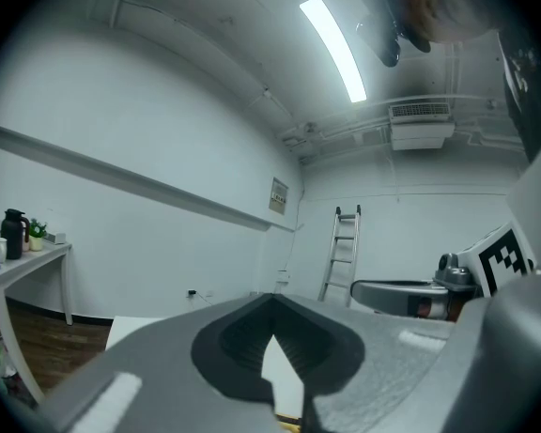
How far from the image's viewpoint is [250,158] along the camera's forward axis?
200.1cm

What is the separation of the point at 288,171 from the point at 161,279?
2.654m

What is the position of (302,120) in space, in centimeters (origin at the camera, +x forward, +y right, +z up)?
(211.8, 54.1, 162.2)

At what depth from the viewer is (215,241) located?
1.699 metres

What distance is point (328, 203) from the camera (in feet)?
8.375

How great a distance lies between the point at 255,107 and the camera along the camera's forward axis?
1964mm

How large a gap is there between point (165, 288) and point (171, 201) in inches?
37.08

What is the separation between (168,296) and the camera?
121.7cm

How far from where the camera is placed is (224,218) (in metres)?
1.814

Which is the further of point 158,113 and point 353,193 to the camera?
point 353,193

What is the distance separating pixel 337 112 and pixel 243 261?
102.28 inches

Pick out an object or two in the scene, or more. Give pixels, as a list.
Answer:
- knife (289, 422)

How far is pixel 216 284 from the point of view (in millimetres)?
1671

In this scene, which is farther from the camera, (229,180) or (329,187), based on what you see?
(329,187)

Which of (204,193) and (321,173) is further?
(321,173)

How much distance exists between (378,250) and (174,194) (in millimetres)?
2795

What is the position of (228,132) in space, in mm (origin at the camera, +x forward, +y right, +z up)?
(1711, -555, 1121)

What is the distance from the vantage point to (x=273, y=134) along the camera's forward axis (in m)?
2.407
